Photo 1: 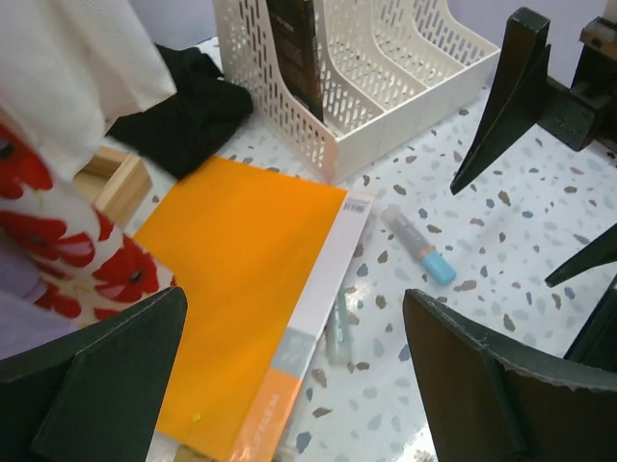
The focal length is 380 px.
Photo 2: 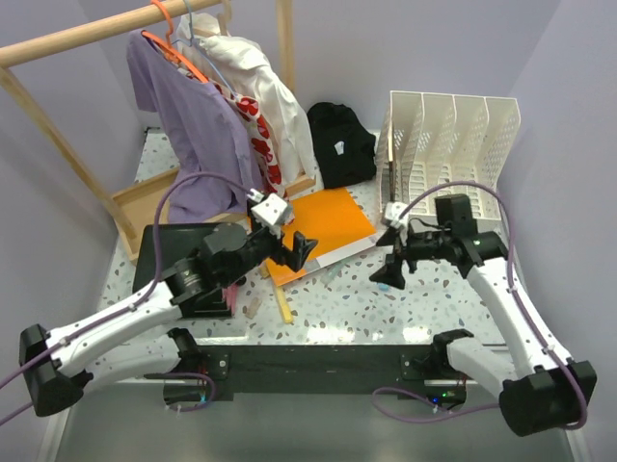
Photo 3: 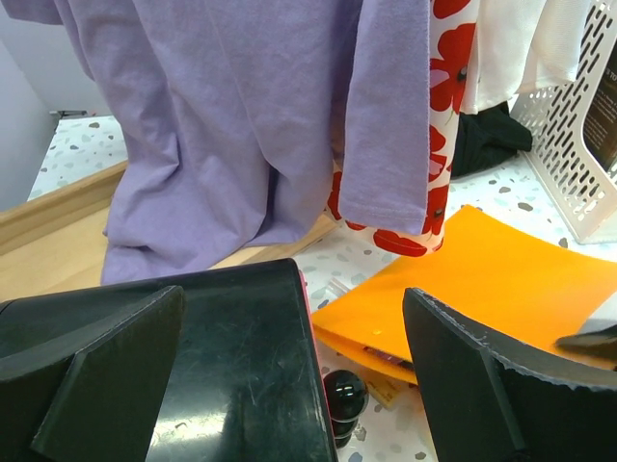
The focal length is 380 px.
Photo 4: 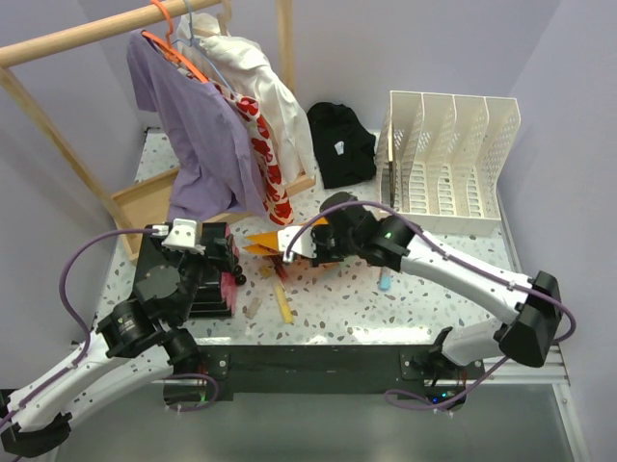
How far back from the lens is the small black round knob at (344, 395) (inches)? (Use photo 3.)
Roughly 8.7 inches from the viewpoint.
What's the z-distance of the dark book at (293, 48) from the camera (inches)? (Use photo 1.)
Somewhere near 16.9 inches.
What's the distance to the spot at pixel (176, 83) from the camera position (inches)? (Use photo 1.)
It's roughly 20.7 inches from the lens.
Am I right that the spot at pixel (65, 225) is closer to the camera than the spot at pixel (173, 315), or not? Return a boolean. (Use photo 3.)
false
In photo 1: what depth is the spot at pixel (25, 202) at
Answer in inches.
7.3 inches from the camera.
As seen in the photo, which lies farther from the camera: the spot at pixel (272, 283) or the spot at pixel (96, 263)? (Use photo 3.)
The spot at pixel (96, 263) is further.
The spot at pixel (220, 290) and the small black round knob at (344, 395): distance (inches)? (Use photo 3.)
3.8 inches or so.
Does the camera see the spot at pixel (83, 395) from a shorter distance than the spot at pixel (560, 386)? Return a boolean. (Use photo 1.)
false
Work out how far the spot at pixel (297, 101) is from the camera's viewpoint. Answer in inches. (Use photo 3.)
It's 10.8 inches away.
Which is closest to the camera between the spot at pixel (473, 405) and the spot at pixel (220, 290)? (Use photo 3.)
Should be the spot at pixel (473, 405).
